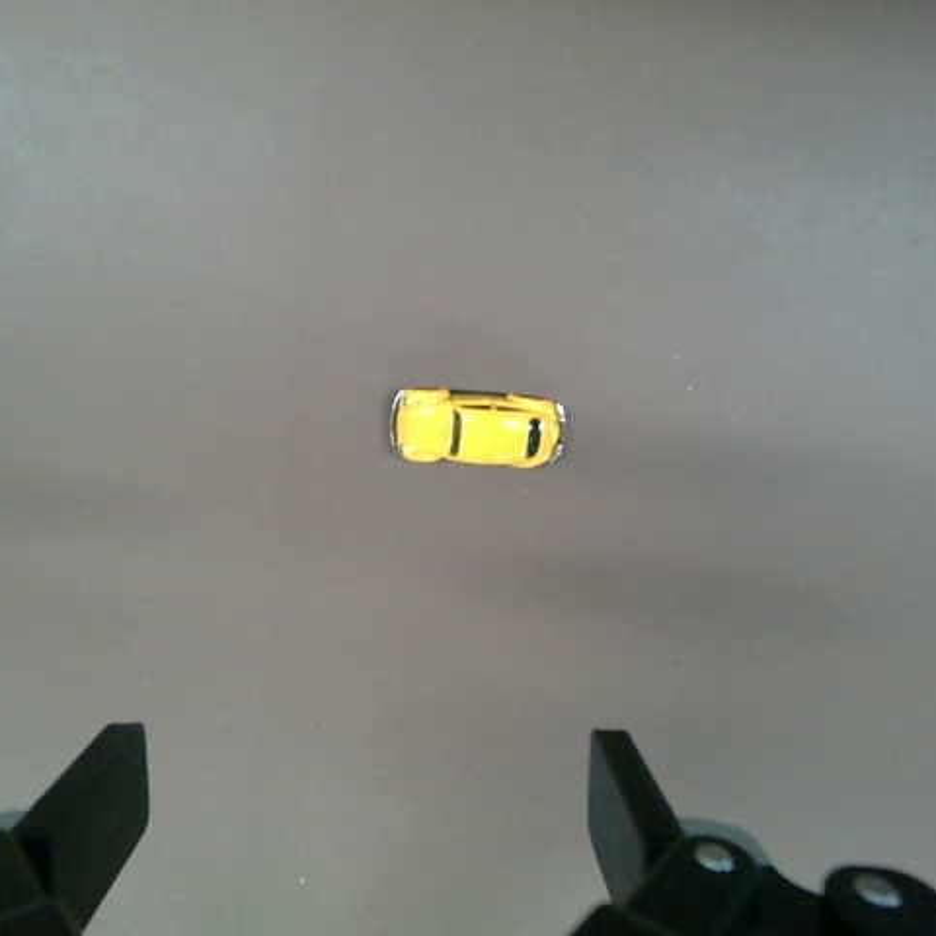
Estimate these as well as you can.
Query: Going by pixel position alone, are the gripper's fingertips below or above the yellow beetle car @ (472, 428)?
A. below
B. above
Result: A
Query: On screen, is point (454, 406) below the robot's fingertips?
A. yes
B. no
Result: B
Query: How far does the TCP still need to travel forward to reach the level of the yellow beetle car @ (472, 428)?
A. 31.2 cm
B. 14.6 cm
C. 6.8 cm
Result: A
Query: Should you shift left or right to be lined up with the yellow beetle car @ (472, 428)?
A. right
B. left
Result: A
